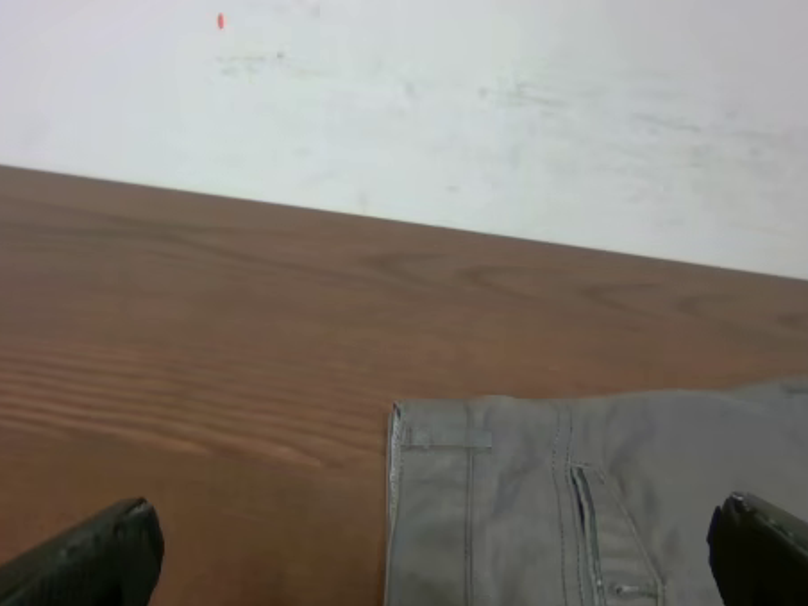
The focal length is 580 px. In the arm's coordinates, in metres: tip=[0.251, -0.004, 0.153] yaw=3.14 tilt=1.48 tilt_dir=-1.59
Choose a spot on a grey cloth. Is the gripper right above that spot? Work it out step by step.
Grey cloth: at (555, 496)
Spot straight below the gripper: below the picture
Offset right in the picture: about 0.094 m
Offset up in the picture: about 0.162 m
Picture right, in the arm's axes = (cos(yaw), sin(yaw)) = (cos(3.14), sin(3.14)) = (-1.000, 0.002)
Picture up, in the arm's axes = (-sin(yaw), cos(yaw)) = (-0.002, -1.000)
Move = offset right * picture right + offset up * picture up = 0.094 * (-1.000, 0.002) + 0.162 * (-0.002, -1.000) = (-0.094, -0.162) m
New position = tip + move = (0.251, -0.004) + (-0.094, -0.162) = (0.157, -0.166) m
Distance to move = sqrt((-0.094)^2 + (-0.162)^2) = 0.187 m
Lined up (within 0.02 m)? 0.187 >= 0.02, so no
